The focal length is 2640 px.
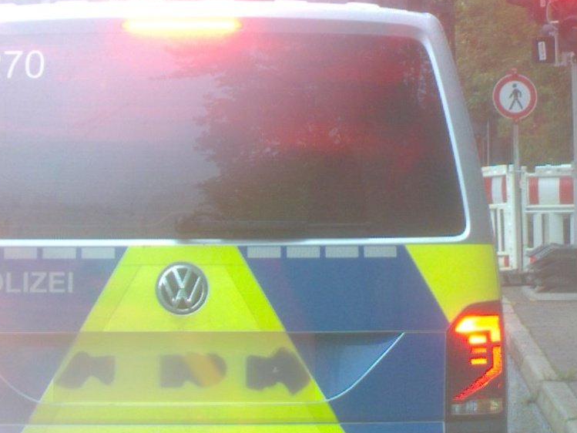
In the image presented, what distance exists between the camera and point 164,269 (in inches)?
274

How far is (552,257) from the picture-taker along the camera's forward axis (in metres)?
22.6

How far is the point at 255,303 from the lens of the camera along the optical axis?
7.00m

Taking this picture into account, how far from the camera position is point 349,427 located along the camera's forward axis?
23.0ft

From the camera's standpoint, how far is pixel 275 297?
701 centimetres

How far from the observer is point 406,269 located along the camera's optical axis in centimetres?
703

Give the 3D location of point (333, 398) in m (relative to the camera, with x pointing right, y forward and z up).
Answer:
(0.12, 7.03, -0.48)

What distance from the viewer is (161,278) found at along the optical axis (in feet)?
22.9

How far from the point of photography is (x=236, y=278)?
698cm

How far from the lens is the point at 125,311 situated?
6990mm
